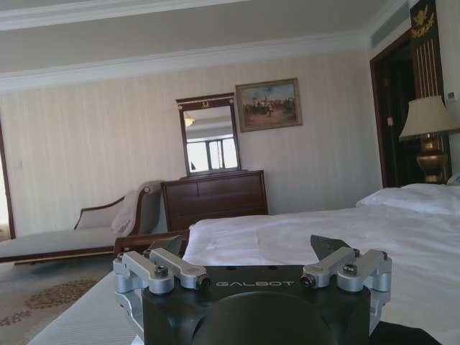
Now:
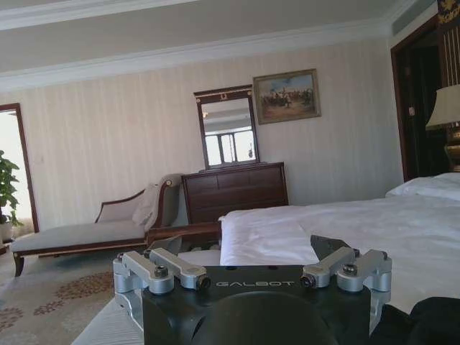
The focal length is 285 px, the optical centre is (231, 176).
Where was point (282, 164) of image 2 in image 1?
[261, 172]
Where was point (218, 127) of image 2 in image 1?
[200, 134]
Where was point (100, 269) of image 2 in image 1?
[75, 277]
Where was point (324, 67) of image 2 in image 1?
[305, 76]
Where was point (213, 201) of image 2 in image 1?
[192, 209]
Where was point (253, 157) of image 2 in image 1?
[234, 165]
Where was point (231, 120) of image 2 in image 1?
[213, 127]
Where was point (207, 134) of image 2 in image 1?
[189, 141]
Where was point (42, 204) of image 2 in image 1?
[19, 210]
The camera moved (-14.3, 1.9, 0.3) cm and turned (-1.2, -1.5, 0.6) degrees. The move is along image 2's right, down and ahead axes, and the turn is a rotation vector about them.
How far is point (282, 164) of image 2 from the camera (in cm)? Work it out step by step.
Same point in image 1: (261, 172)
Lens distortion: small
With the camera's turn undone = (261, 172) rotated by (1.2, 1.5, -0.6) degrees = (269, 166)
Shift in x = 269 - 282 = -13 px
Pixels from centre = 269 - 231 = 38 px
Depth = (focal length · move right - pixels from centre · move ahead) / shift = (285 · (-14.3) - 38 · 0.3) / (-13) = (-4075.5 - 11.4) / (-13) = -4086.9 / (-13) = 314.4 cm
